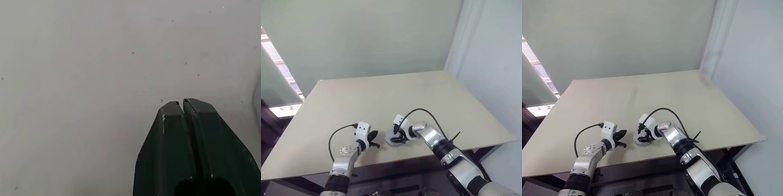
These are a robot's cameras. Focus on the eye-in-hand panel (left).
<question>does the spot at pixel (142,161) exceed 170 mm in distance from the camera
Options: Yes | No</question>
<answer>No</answer>
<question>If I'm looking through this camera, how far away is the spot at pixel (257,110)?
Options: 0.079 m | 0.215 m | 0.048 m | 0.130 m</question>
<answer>0.130 m</answer>
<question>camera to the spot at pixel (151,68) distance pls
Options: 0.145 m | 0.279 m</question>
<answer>0.145 m</answer>
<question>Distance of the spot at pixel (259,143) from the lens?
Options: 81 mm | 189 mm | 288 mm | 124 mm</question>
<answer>124 mm</answer>
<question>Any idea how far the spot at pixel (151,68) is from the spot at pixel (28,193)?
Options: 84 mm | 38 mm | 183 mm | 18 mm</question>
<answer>84 mm</answer>
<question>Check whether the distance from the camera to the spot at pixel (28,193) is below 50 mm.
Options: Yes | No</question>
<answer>No</answer>
